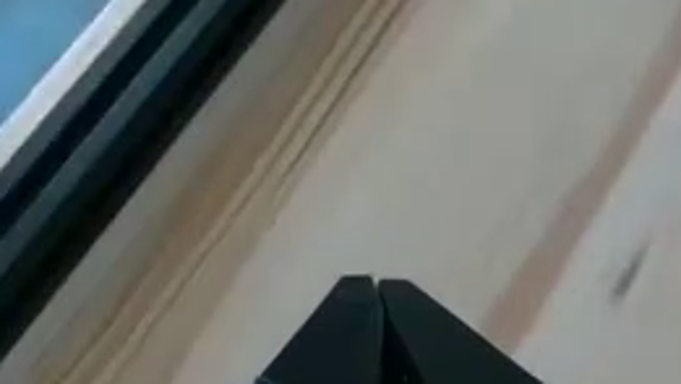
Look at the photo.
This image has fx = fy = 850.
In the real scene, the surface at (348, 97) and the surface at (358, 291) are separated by 10.8cm, point to point.
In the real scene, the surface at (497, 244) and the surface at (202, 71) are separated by 8.2cm, point to point.
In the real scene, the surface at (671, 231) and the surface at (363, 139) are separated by 6.9cm, point to point.
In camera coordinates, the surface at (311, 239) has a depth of 18.8cm.
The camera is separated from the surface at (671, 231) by 17.8cm.
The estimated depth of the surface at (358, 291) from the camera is 10.0cm.
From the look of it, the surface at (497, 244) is 18.1cm from the camera.
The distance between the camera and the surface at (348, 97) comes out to 20.2cm.
